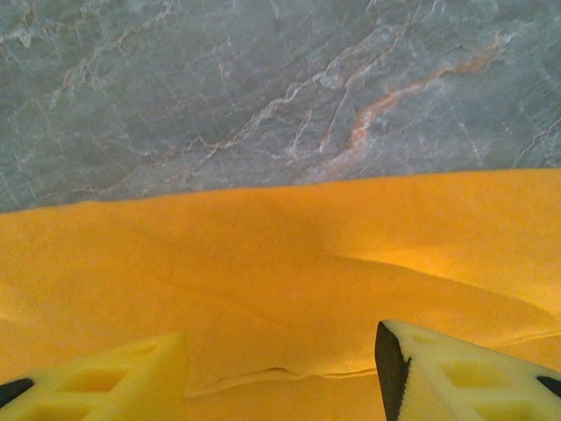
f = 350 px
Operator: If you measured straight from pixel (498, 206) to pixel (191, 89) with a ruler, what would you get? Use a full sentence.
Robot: The real-world distance between pixel (498, 206) and pixel (191, 89) is approximately 144 mm.
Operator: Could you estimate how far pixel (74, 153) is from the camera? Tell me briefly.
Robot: The camera depth at pixel (74, 153) is 158 mm.
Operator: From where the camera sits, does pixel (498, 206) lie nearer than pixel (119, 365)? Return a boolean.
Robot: false
